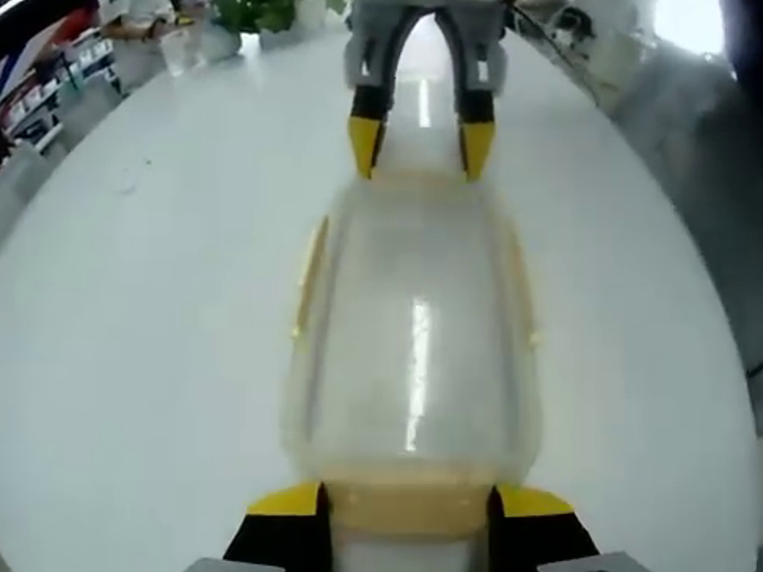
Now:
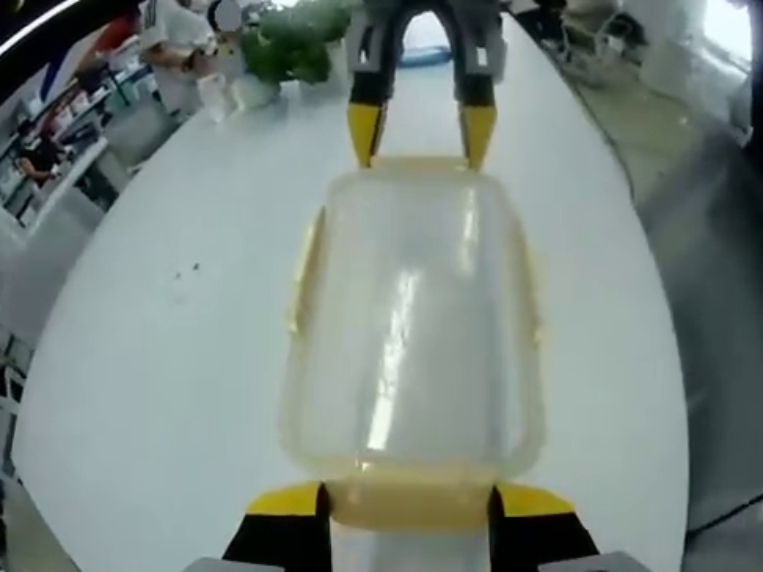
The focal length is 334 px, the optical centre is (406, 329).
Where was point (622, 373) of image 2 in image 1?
[628, 208]
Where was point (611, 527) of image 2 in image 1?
[678, 354]
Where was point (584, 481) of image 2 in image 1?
[632, 299]
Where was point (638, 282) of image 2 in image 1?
[618, 151]
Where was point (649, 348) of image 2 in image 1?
[645, 195]
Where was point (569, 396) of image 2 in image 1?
[584, 218]
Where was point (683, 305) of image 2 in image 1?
[664, 174]
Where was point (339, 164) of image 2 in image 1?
[307, 76]
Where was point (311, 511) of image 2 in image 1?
on the gripper
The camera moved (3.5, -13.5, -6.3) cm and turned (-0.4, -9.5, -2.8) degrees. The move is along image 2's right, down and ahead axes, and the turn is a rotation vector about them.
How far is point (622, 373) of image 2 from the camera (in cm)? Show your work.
Same point in image 1: (628, 208)
Lens distortion: too large to triangulate
Depth ~ 25.5 cm
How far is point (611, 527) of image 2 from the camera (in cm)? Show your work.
Same point in image 1: (678, 354)
Lens distortion: too large to triangulate
Depth ~ 19.6 cm
